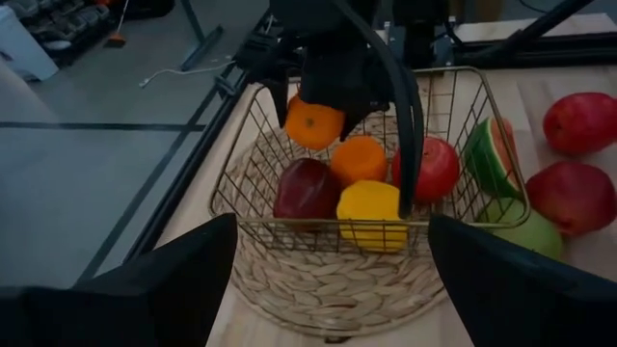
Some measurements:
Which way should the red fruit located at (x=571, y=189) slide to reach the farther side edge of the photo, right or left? left
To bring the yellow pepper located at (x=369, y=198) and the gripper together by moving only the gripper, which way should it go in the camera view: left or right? right
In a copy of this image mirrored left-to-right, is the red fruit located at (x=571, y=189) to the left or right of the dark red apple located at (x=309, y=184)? left
